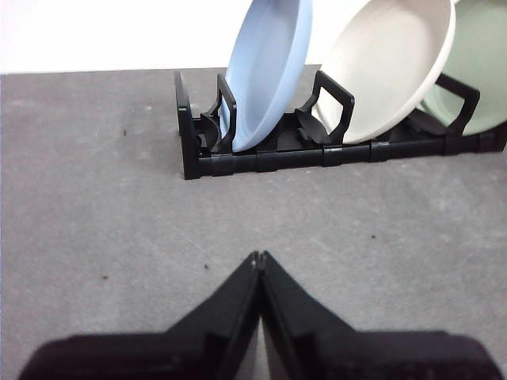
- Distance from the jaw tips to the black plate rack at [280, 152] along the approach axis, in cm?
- Approx. 26.8 cm
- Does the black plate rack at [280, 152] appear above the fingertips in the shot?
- Yes
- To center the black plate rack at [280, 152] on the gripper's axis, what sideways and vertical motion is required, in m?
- 0.024 m right, 0.027 m down
